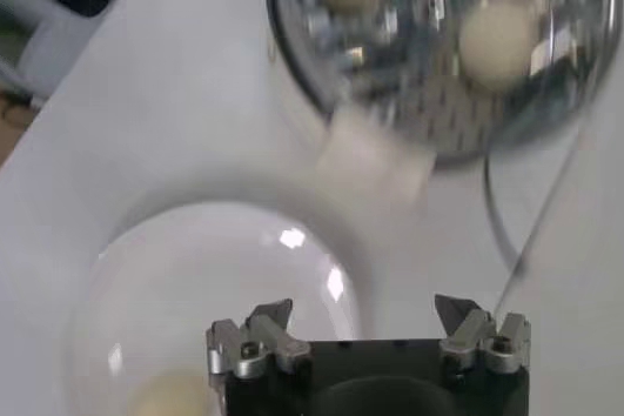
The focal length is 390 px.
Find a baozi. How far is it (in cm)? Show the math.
Pixel: (166, 402)
Edges: (134, 403), (208, 403)
Apparent size = 208 - 134 = 74 px
Actual size ≈ 7.7 cm
Distance = focal length × actual size / apparent size = 390 × 7.7 / 74 = 40.6 cm
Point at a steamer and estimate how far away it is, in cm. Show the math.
Pixel: (364, 72)
Edges: (296, 83), (599, 83)
Apparent size = 599 - 296 = 303 px
Actual size ≈ 25.2 cm
Distance = focal length × actual size / apparent size = 390 × 25.2 / 303 = 32.4 cm
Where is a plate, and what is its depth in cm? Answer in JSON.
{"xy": [213, 270], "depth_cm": 43.8}
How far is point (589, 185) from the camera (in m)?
0.583
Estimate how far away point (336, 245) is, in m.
0.483
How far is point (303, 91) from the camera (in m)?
0.320
